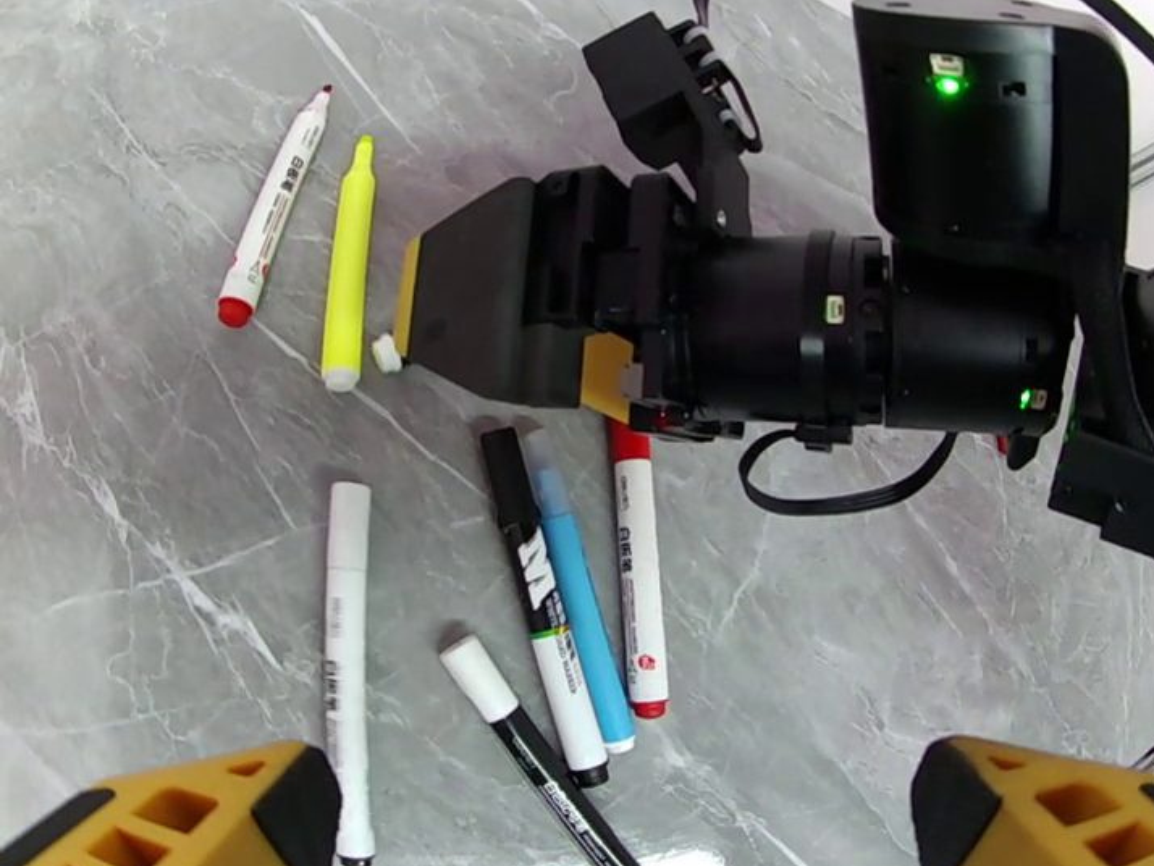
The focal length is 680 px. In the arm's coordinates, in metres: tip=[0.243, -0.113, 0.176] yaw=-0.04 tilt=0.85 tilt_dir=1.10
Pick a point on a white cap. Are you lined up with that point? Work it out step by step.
White cap: pixel (469, 664)
Spot straight below the gripper: (440, 694)
Error right in the image: about 0.009 m
Error up in the image: about 0.012 m
Image right, in the arm's axes = (cos(yaw), sin(yaw)) = (cos(-0.04), sin(-0.04)) = (0.999, -0.040)
Image up, in the arm's axes = (-sin(yaw), cos(yaw)) = (0.040, 0.999)
Move = error right * image right + error up * image up = 0.009 * (0.999, -0.040) + 0.012 * (0.040, 0.999) = (0.009, 0.012) m
Goal = tip + move = (0.243, -0.113) + (0.009, 0.012) = (0.252, -0.101) m
Distance to move = sqrt(0.009^2 + 0.012^2) = 0.015 m
Lined up (within 0.02 m)? 0.015 < 0.02, so yes
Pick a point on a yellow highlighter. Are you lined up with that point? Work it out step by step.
Yellow highlighter: pixel (343, 323)
Spot straight below the gripper: (440, 694)
Error right in the image: about -0.050 m
Error up in the image: about 0.135 m
Image right, in the arm's axes = (cos(yaw), sin(yaw)) = (cos(-0.04), sin(-0.04)) = (0.999, -0.040)
Image up, in the arm's axes = (-sin(yaw), cos(yaw)) = (0.040, 0.999)
Move = error right * image right + error up * image up = -0.050 * (0.999, -0.040) + 0.135 * (0.040, 0.999) = (-0.045, 0.137) m
Goal = tip + move = (0.243, -0.113) + (-0.045, 0.137) = (0.198, 0.024) m
Distance to move = sqrt((-0.045)^2 + 0.137^2) = 0.144 m
Lined up (within 0.02 m)? 0.144 >= 0.02, so no
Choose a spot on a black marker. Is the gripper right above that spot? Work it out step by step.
Black marker: pixel (500, 446)
Spot straight below the gripper: (440, 694)
Error right in the image: about 0.017 m
Error up in the image: about 0.096 m
Image right, in the arm's axes = (cos(yaw), sin(yaw)) = (cos(-0.04), sin(-0.04)) = (0.999, -0.040)
Image up, in the arm's axes = (-sin(yaw), cos(yaw)) = (0.040, 0.999)
Move = error right * image right + error up * image up = 0.017 * (0.999, -0.040) + 0.096 * (0.040, 0.999) = (0.021, 0.095) m
Goal = tip + move = (0.243, -0.113) + (0.021, 0.095) = (0.264, -0.018) m
Distance to move = sqrt(0.021^2 + 0.095^2) = 0.097 m
Lined up (within 0.02 m)? 0.097 >= 0.02, so no
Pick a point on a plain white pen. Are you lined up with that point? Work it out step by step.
Plain white pen: pixel (353, 501)
Spot straight below the gripper: (440, 694)
Error right in the image: about -0.037 m
Error up in the image: about 0.069 m
Image right, in the arm's axes = (cos(yaw), sin(yaw)) = (cos(-0.04), sin(-0.04)) = (0.999, -0.040)
Image up, in the arm's axes = (-sin(yaw), cos(yaw)) = (0.040, 0.999)
Move = error right * image right + error up * image up = -0.037 * (0.999, -0.040) + 0.069 * (0.040, 0.999) = (-0.034, 0.070) m
Goal = tip + move = (0.243, -0.113) + (-0.034, 0.070) = (0.209, -0.043) m
Distance to move = sqrt((-0.034)^2 + 0.070^2) = 0.078 m
Lined up (within 0.02 m)? 0.078 >= 0.02, so no
